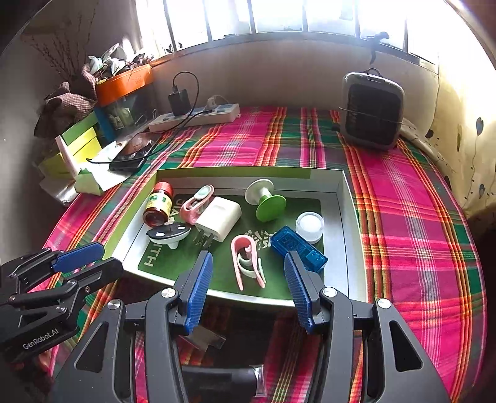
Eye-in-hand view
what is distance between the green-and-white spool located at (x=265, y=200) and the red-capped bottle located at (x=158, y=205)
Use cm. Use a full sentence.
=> Going straight from the green-and-white spool to the red-capped bottle covers 11.7 centimeters.
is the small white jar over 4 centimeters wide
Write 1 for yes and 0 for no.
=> 0
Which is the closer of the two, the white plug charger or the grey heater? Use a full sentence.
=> Between the white plug charger and the grey heater, the one that comes first in depth is the white plug charger.
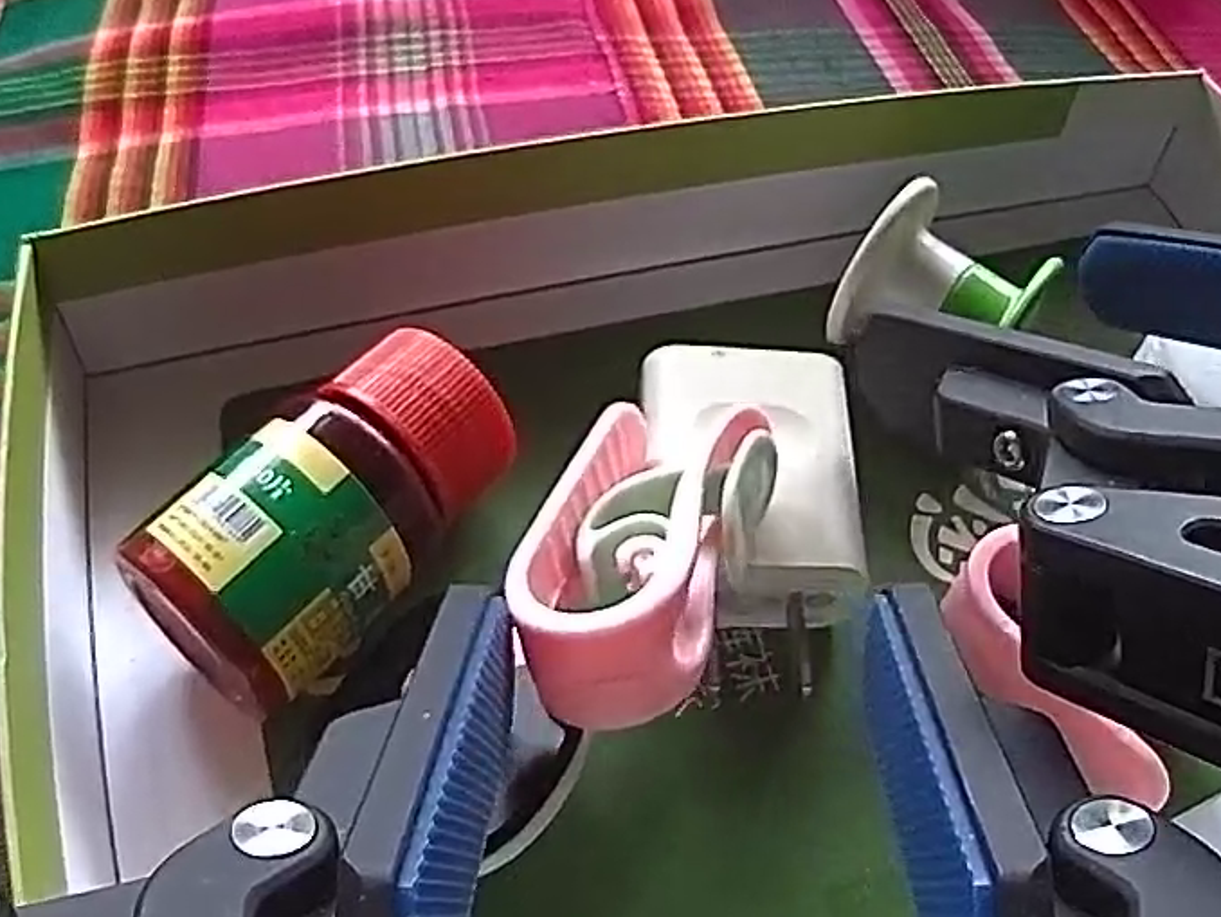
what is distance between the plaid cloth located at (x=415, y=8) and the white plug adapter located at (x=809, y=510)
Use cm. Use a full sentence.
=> Going straight from the plaid cloth to the white plug adapter covers 17.1 centimeters.
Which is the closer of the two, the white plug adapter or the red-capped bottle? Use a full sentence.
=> Between the white plug adapter and the red-capped bottle, the one that comes first in depth is the red-capped bottle.
